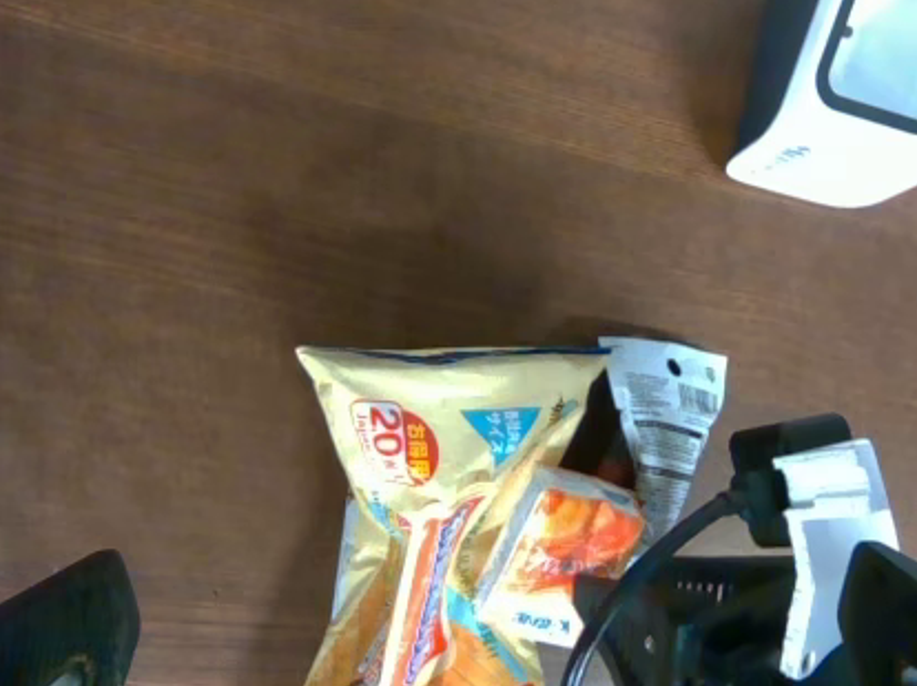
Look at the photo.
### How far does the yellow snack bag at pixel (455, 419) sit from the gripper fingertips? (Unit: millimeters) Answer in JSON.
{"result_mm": 191}

